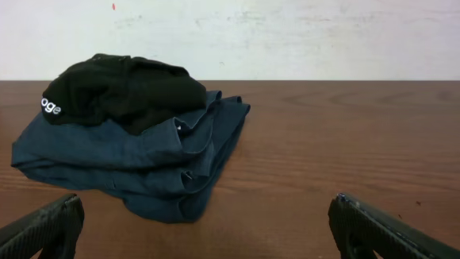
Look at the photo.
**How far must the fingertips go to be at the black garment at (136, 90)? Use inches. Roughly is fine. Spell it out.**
Ten inches.

